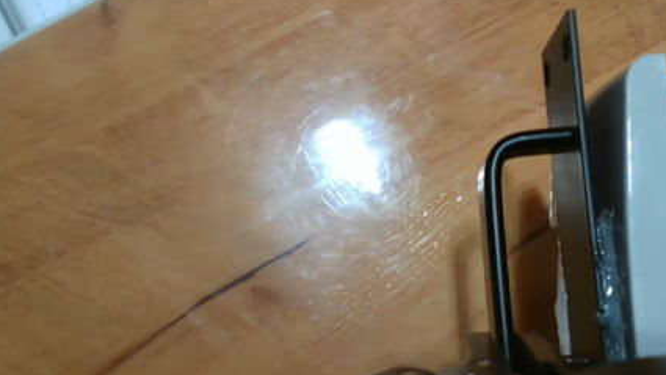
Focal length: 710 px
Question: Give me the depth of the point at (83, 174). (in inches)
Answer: 15.0 inches

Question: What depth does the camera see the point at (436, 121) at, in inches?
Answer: 14.8 inches

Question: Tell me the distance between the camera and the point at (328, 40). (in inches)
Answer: 15.1 inches

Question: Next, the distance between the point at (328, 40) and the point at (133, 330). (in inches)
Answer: 7.2 inches

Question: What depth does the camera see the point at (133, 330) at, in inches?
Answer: 14.6 inches

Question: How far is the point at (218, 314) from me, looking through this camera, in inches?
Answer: 14.5 inches

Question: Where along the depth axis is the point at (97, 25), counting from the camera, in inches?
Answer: 15.4 inches

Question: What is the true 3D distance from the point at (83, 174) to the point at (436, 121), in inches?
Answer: 7.4 inches

